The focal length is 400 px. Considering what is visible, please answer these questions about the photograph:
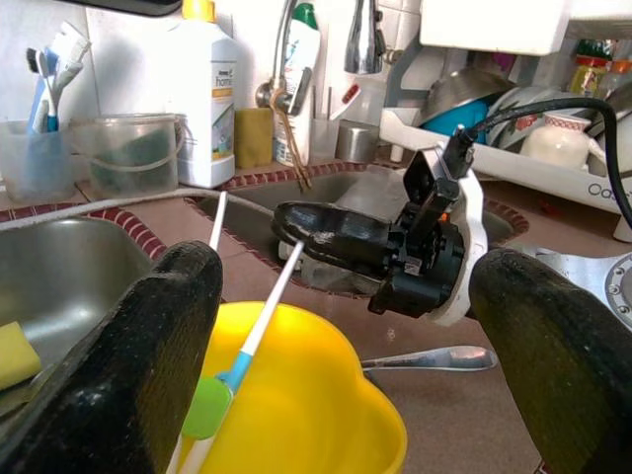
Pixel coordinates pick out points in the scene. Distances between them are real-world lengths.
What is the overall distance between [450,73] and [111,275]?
0.698m

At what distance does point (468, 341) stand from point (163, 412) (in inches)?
10.82

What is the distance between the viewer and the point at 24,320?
450 millimetres

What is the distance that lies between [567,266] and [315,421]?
0.168 meters

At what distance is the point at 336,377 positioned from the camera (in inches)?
7.88

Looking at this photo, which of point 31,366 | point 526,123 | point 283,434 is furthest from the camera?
point 526,123

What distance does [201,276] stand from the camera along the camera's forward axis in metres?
0.088

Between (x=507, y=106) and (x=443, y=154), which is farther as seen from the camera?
(x=507, y=106)

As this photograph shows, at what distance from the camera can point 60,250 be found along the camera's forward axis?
443 mm

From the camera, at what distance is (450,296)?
0.223m

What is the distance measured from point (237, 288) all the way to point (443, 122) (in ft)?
1.905

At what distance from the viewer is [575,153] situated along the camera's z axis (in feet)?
1.907

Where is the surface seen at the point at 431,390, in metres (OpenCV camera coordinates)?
(0.071, 0.099, 0.251)

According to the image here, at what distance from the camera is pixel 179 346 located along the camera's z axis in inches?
2.82

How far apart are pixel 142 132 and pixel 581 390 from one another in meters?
0.473

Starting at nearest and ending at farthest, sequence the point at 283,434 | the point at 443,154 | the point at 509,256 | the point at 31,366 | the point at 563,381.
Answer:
the point at 563,381, the point at 509,256, the point at 283,434, the point at 443,154, the point at 31,366

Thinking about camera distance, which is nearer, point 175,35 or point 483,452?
point 483,452

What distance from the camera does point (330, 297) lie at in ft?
1.096

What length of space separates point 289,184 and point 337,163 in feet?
0.411

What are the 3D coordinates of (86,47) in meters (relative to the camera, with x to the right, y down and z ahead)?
(-0.239, -0.192, 0.406)

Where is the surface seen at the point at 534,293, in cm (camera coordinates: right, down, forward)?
(4.2, 1.2, 7.7)

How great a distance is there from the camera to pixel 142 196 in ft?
1.541
